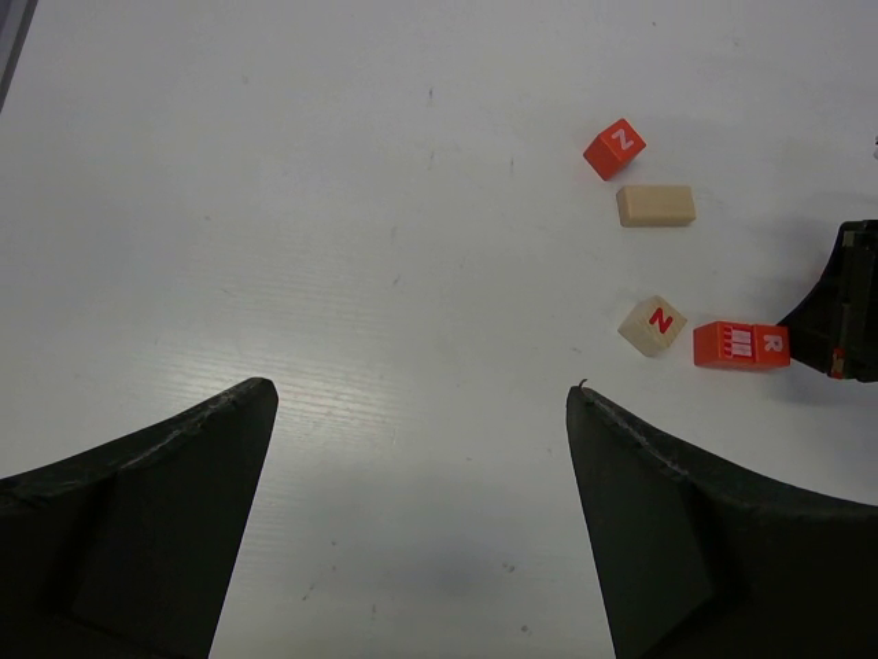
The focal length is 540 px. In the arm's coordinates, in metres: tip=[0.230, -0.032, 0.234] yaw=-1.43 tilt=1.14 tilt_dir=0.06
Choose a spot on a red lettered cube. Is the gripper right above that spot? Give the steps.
Red lettered cube: pixel (618, 144)
Where the gripper would land: (372, 439)
Error right in the picture ≈ 0.176 m
Error up in the picture ≈ 0.223 m
Picture right, in the arm's axes = (cos(yaw), sin(yaw)) = (cos(-1.43), sin(-1.43)) = (0.140, -0.990)
Picture up, in the arm's axes = (-sin(yaw), cos(yaw)) = (0.990, 0.140)
Move = error right * picture right + error up * picture up = 0.176 * (0.140, -0.990) + 0.223 * (0.990, 0.140) = (0.245, -0.143) m
Goal = tip + move = (0.230, -0.032) + (0.245, -0.143) = (0.475, -0.175) m
Length of the move = sqrt(0.245^2 + (-0.143)^2) = 0.284 m
Lined up (within 0.02 m)? 0.284 >= 0.02, so no
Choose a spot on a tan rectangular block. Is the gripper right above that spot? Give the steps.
Tan rectangular block: pixel (645, 205)
Where the gripper would land: (372, 439)
Error right in the picture ≈ 0.204 m
Error up in the picture ≈ 0.182 m
Picture right, in the arm's axes = (cos(yaw), sin(yaw)) = (cos(-1.43), sin(-1.43)) = (0.140, -0.990)
Picture up, in the arm's axes = (-sin(yaw), cos(yaw)) = (0.990, 0.140)
Move = error right * picture right + error up * picture up = 0.204 * (0.140, -0.990) + 0.182 * (0.990, 0.140) = (0.209, -0.176) m
Goal = tip + move = (0.230, -0.032) + (0.209, -0.176) = (0.439, -0.208) m
Length of the move = sqrt(0.209^2 + (-0.176)^2) = 0.273 m
Lined up (within 0.02 m)? 0.273 >= 0.02, so no
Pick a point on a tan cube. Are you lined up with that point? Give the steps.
Tan cube: pixel (653, 323)
Where the gripper would land: (372, 439)
Error right in the picture ≈ 0.195 m
Error up in the picture ≈ 0.084 m
Picture right, in the arm's axes = (cos(yaw), sin(yaw)) = (cos(-1.43), sin(-1.43)) = (0.140, -0.990)
Picture up, in the arm's axes = (-sin(yaw), cos(yaw)) = (0.990, 0.140)
Move = error right * picture right + error up * picture up = 0.195 * (0.140, -0.990) + 0.084 * (0.990, 0.140) = (0.110, -0.181) m
Goal = tip + move = (0.230, -0.032) + (0.110, -0.181) = (0.340, -0.213) m
Length of the move = sqrt(0.110^2 + (-0.181)^2) = 0.212 m
Lined up (within 0.02 m)? 0.212 >= 0.02, so no
